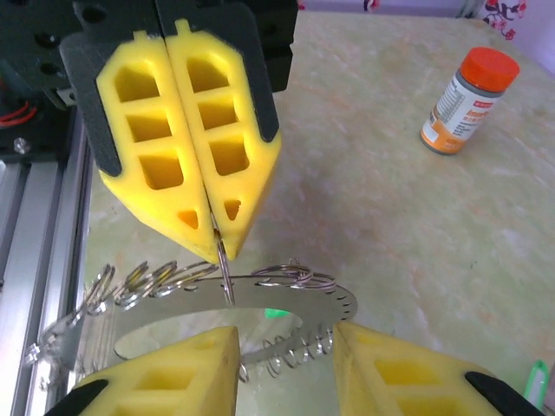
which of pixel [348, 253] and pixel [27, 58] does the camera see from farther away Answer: pixel [348, 253]
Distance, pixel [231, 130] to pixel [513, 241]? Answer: 35.4 cm
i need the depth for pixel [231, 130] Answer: 9.5 cm
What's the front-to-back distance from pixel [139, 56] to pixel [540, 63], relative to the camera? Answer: 52.2 cm
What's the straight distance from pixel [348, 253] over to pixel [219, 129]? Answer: 23.0 cm
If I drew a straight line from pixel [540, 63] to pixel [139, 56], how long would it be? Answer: 76.7 cm
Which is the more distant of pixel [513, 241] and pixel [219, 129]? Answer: pixel [513, 241]
